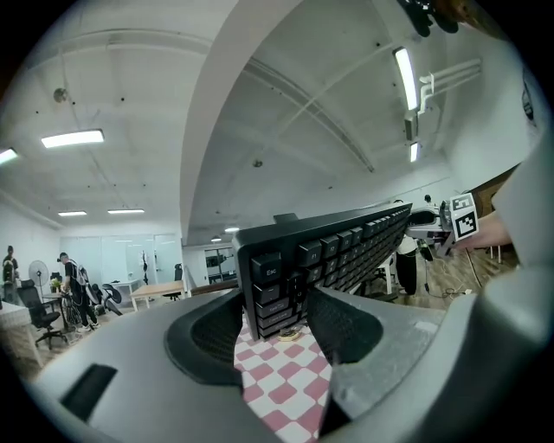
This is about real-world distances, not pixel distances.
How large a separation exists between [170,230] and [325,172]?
6.437 meters

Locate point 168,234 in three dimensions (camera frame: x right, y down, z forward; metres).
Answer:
(-4.389, 0.453, 4.504)

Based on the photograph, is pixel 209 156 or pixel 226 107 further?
pixel 209 156

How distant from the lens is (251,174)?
371.8 centimetres

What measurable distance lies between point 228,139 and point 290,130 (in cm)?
135.8

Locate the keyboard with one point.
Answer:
(338,252)

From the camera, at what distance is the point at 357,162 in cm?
407.0

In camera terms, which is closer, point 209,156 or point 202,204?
point 209,156

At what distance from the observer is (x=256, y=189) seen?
458.6 cm

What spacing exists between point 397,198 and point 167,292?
24.858 ft

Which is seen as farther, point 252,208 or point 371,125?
point 252,208

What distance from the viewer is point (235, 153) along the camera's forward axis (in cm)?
285.1

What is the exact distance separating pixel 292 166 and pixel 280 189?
1.240 metres

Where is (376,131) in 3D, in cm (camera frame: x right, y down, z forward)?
(266.1, -244.7, 256.3)

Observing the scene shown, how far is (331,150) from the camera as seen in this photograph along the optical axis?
3373 millimetres

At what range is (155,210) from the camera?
4.075m

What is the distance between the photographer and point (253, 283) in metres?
0.086

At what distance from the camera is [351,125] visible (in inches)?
93.92
